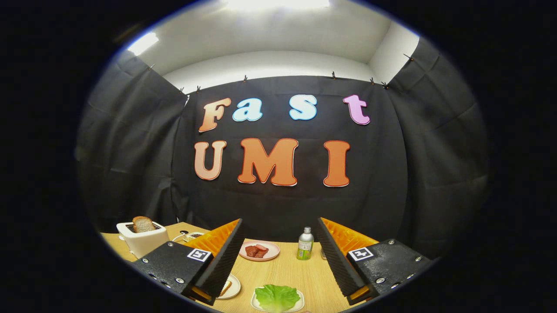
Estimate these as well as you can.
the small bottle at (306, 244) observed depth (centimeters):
46
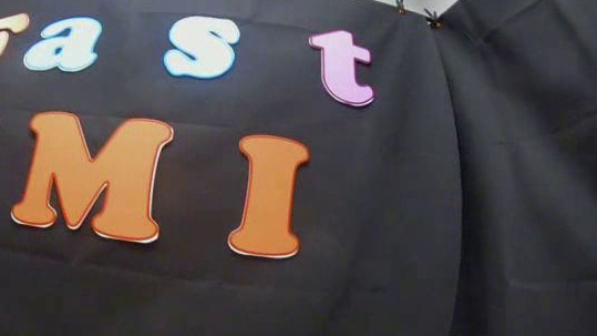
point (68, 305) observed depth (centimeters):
62
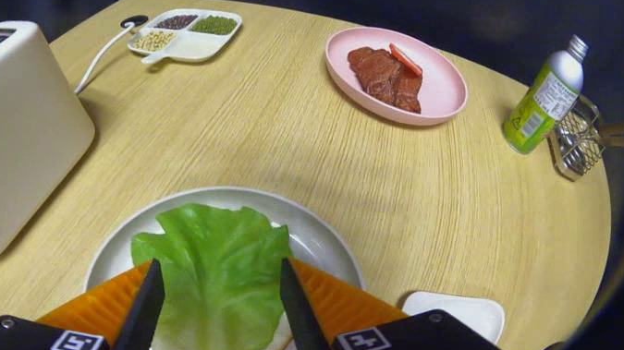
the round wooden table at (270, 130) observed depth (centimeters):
31
